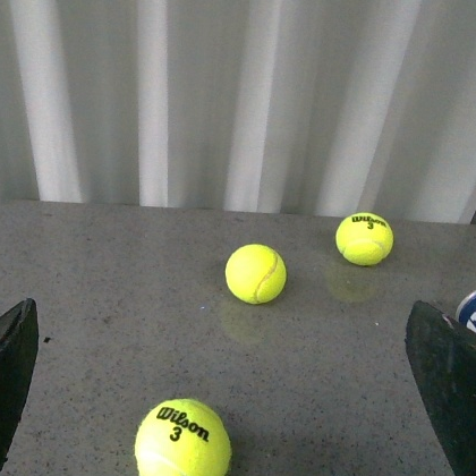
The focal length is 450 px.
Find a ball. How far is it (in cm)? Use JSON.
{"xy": [183, 450], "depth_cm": 29.7}
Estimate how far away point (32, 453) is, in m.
0.348
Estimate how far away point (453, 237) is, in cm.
65.3
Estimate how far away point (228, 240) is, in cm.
62.2
